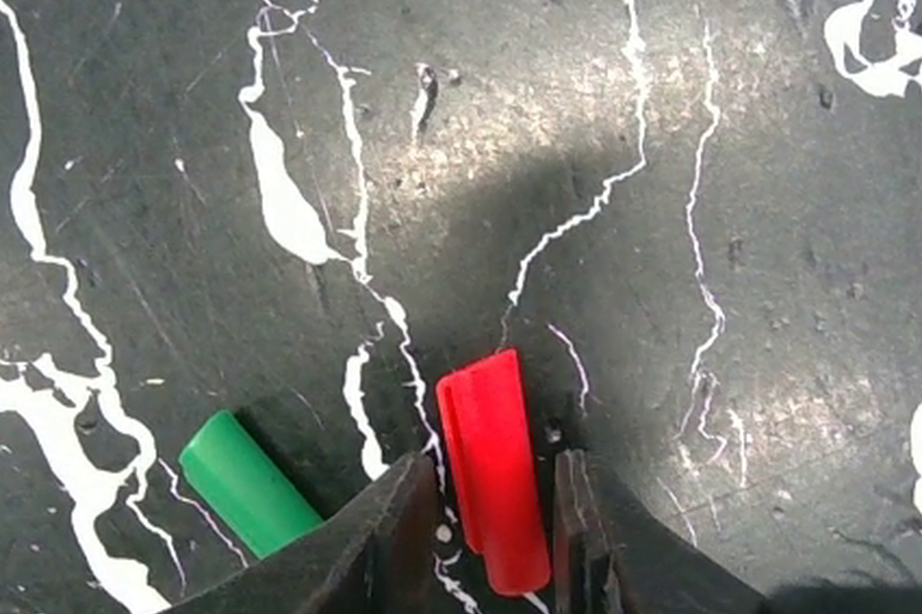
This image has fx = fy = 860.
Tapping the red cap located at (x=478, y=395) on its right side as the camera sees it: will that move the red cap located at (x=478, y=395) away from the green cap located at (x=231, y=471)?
No.
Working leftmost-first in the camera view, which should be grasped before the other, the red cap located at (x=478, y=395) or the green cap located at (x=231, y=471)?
The green cap.
